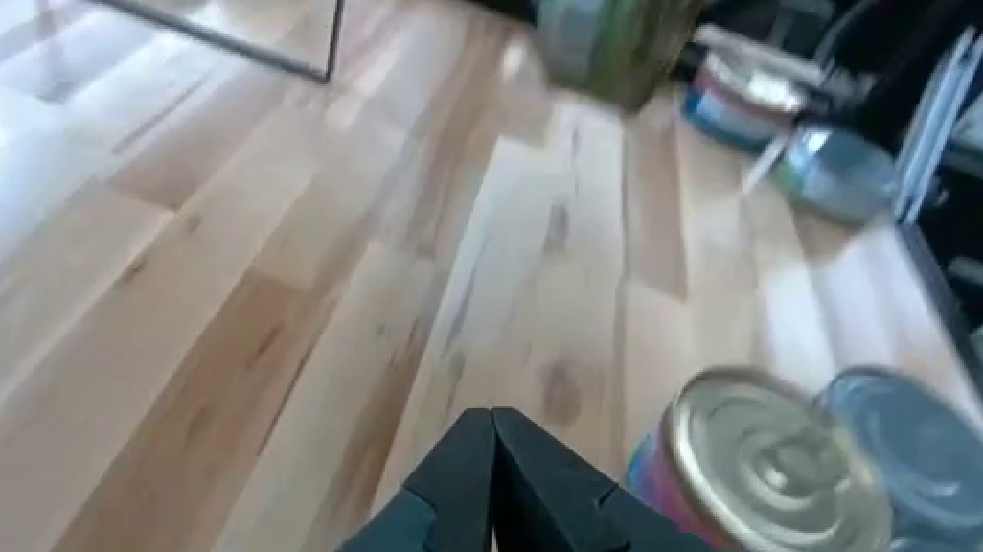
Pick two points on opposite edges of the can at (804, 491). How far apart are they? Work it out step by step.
Physical size ≈ 9.1 cm
Edge pixels: (661, 420), (889, 534)
Apparent size = sqrt((889 - 661)^2 + (534 - 420)^2) = 255 px
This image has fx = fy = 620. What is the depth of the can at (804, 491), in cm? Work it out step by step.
Distance from the camera = focal length * physical size / apparent size = 620 * 9.1 / 255 = 22.1 cm
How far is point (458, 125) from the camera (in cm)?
41.5
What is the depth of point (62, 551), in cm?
19.0
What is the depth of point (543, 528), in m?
0.071
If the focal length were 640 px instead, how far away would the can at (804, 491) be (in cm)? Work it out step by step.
Distance from the camera = focal length * physical size / apparent size = 640 * 9.1 / 255 = 22.8 cm
